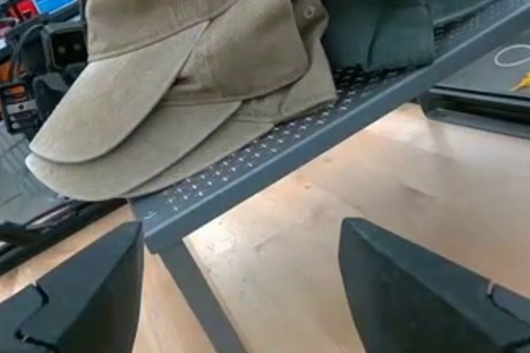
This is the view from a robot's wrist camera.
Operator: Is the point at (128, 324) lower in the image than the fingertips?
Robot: Yes.
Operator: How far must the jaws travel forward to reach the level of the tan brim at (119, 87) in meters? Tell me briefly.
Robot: The tan brim at (119, 87): 0.231m.
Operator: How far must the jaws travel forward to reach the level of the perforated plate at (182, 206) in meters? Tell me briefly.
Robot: The perforated plate: 0.167m.
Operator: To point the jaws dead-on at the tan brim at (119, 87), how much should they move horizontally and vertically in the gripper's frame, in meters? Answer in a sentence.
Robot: Move the gripper 0.057m to the left and 0.022m down.
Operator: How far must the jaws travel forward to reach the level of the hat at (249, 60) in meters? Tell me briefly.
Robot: The hat at (249, 60): 0.219m.
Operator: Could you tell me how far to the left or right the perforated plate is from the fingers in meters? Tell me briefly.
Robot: From here, 0.015m to the left.
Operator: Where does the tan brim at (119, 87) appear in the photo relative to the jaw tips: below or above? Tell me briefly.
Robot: In the photo, the tan brim at (119, 87) is above the jaw tips.
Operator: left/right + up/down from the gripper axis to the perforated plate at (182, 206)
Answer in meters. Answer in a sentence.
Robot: Move 0.015m to the left and 0.076m down.
